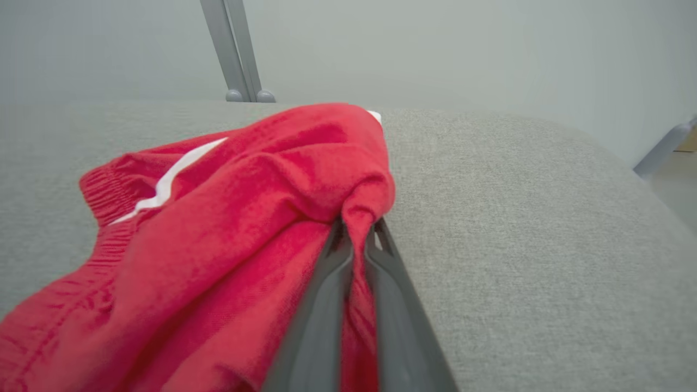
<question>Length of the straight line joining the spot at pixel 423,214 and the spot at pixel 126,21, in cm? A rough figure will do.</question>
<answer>66 cm</answer>
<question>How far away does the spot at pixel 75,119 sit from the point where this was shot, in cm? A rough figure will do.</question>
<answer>26 cm</answer>
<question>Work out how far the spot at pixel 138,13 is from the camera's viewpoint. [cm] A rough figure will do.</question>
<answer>48 cm</answer>
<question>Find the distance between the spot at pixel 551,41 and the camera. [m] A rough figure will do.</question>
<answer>0.47 m</answer>
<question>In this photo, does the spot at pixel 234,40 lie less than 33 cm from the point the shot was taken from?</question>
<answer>no</answer>
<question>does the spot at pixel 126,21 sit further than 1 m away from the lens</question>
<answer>no</answer>
